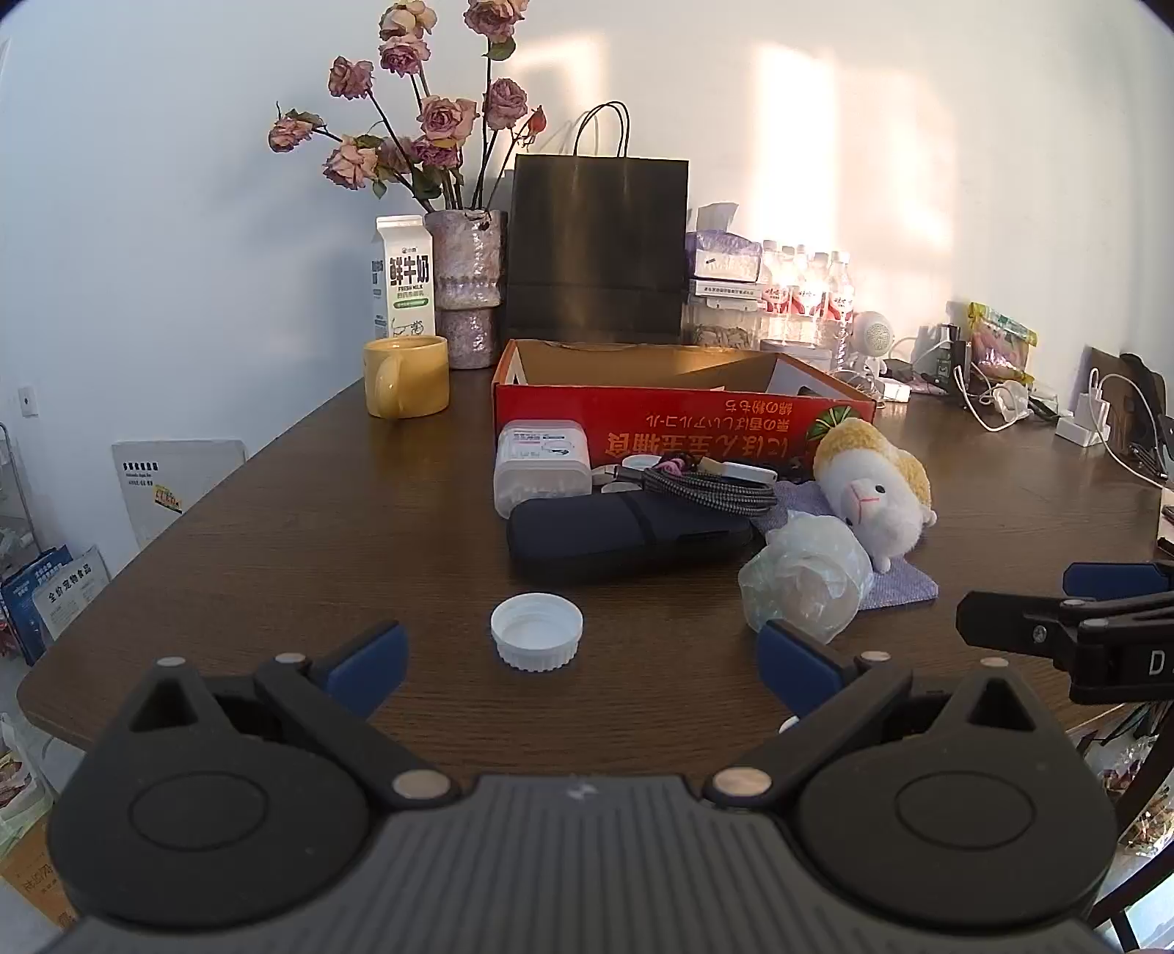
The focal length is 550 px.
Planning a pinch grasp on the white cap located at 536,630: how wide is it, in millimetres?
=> approx. 39 mm
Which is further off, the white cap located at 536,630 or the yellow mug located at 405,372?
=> the yellow mug
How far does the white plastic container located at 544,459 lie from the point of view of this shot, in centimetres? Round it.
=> approx. 35 cm
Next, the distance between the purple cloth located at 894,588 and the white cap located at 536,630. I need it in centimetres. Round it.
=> approx. 21 cm
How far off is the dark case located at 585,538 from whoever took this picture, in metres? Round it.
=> approx. 0.29 m
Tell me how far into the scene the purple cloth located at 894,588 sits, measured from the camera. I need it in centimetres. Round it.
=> approx. 28 cm
